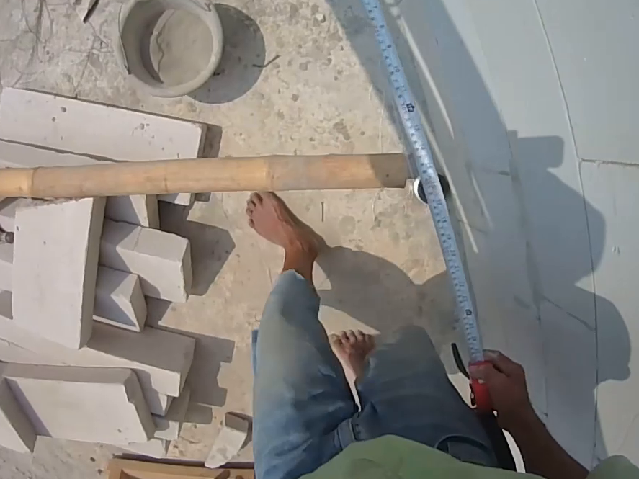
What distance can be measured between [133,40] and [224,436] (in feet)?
3.69

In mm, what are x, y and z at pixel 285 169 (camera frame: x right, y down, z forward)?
(-65, -130, 821)

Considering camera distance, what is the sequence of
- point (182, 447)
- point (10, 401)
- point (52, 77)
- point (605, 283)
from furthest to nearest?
point (182, 447) → point (52, 77) → point (10, 401) → point (605, 283)

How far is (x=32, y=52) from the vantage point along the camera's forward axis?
38.06 inches

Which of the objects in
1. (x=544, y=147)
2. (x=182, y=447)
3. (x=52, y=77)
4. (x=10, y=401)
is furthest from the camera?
(x=182, y=447)

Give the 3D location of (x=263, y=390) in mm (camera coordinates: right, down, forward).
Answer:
(-84, 233, 643)

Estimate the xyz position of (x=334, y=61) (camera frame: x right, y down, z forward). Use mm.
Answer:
(40, -454, 1067)

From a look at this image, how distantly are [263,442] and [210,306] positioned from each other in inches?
25.57

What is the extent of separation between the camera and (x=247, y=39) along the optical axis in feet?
3.37

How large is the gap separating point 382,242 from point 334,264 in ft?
0.46

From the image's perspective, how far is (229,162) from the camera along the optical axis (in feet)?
2.69

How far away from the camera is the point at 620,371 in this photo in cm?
55.5

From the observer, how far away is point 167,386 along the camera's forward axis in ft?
3.34

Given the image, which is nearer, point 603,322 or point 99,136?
point 603,322

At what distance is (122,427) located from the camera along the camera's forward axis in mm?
944

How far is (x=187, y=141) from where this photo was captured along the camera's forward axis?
0.99m

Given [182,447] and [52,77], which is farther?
[182,447]

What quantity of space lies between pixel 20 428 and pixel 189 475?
0.58m

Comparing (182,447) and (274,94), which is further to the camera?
(182,447)

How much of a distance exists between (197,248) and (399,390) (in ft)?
2.29

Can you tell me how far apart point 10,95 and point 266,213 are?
0.78m

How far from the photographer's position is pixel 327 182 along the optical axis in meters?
0.81

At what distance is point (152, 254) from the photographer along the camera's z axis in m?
0.96
